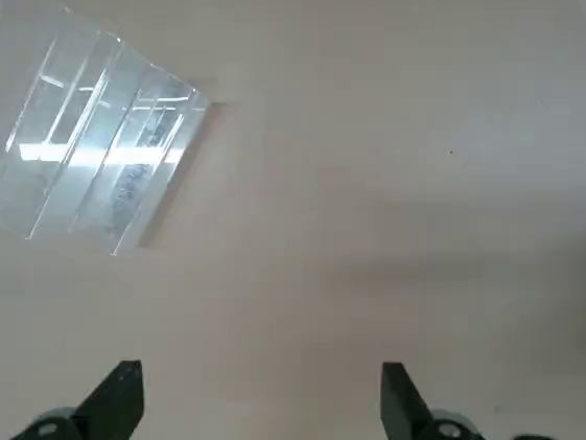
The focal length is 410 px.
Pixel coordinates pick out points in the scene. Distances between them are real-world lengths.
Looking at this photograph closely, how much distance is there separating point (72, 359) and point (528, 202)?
709 millimetres

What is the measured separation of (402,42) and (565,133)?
0.257m

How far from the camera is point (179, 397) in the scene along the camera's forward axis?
60.6cm

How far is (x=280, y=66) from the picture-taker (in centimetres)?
56.0

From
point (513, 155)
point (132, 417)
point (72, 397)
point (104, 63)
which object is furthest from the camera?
point (72, 397)

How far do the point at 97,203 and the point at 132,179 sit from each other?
60 mm

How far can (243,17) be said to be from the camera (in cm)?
55.4

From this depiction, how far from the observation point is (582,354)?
59.2 centimetres

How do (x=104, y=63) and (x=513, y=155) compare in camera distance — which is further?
(x=513, y=155)

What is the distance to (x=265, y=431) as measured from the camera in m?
0.610

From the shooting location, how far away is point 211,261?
1.922 feet

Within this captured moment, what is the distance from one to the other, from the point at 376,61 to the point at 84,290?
532 mm

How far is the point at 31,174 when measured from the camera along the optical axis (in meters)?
0.547

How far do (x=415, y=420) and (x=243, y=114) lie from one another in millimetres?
512

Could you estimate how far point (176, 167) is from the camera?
0.572 metres

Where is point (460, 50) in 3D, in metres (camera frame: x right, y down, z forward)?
(0.225, -0.228, 0.556)

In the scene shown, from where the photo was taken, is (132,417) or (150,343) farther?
(150,343)

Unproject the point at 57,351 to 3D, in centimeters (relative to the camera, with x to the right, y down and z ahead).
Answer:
(-35.9, 20.1, 60.0)

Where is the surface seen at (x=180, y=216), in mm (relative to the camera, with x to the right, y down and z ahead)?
(-162, -4, 580)

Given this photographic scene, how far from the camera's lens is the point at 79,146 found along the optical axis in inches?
21.10

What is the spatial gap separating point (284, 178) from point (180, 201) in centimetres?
15.2

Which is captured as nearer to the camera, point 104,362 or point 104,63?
point 104,63

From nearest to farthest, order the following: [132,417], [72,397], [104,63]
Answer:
1. [132,417]
2. [104,63]
3. [72,397]
